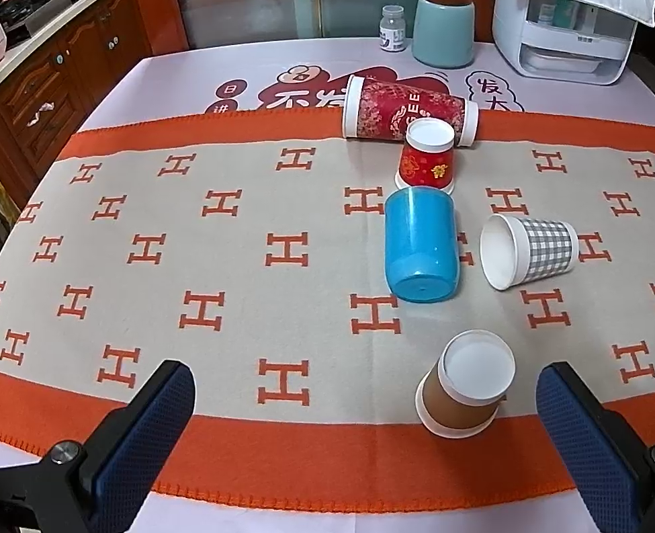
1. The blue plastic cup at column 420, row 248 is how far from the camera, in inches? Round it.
15 inches
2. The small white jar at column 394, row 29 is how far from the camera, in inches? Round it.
29 inches
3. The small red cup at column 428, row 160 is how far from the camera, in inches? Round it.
18 inches
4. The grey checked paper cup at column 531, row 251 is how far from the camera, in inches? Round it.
15 inches
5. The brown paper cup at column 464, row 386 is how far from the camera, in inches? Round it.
11 inches
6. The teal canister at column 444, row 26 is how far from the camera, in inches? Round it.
25 inches
